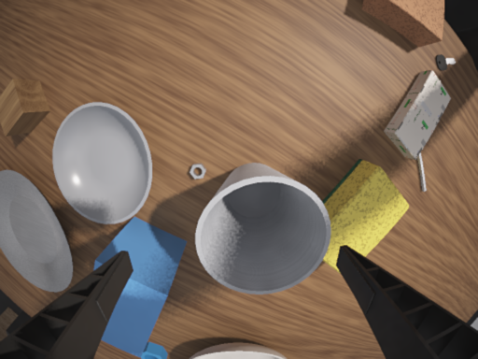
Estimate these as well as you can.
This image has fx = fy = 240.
The remaining forward travel before the fingers are even with the nut located at (198,175) is 112 millimetres.
The gap between the jaw tips and the block located at (143,285) is about 89 millimetres.
The end effector reaches the cube located at (22,107) with its fingertips after moving 208 millimetres to the left, 96 millimetres up and 80 millimetres forward.
The distance separating the cup located at (262,231) from the fingertips is 93 millimetres.
Laterally, the bowl located at (102,163) lies away from the gripper tips by 132 millimetres to the left.
